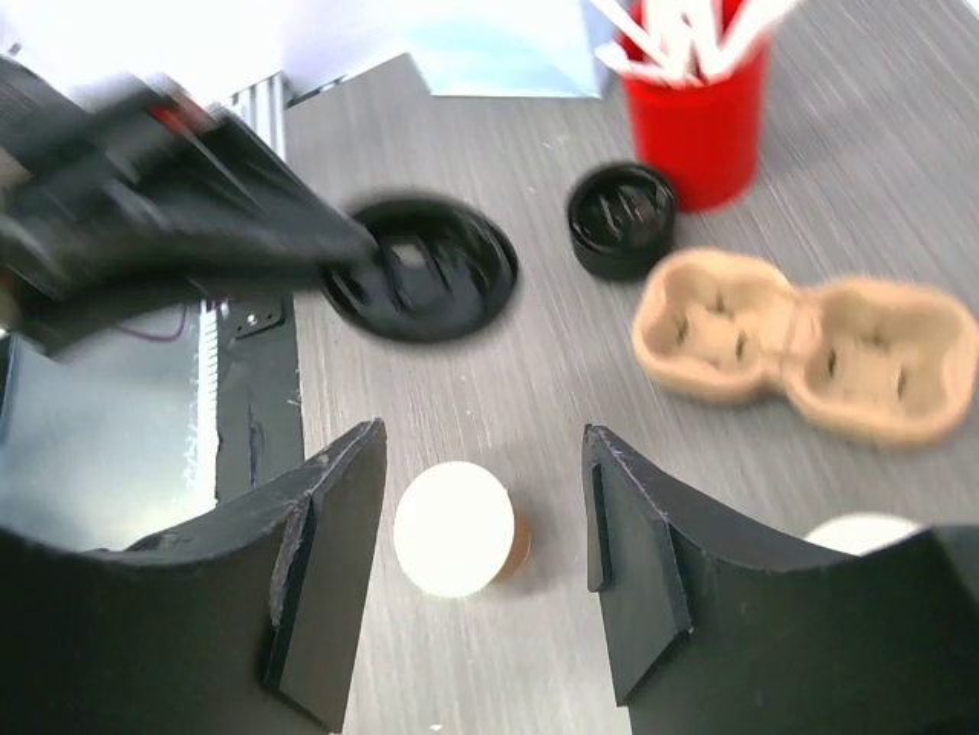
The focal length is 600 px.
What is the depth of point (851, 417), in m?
0.38
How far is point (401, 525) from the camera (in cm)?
42.5
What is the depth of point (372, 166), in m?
0.70
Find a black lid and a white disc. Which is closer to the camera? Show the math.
Black lid: at (623, 202), depth ≈ 50.8 cm
White disc: at (453, 519), depth ≈ 41.5 cm
Compare the depths: 41.5 < 50.8
Closer: white disc
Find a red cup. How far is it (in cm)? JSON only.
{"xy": [698, 133], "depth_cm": 45.2}
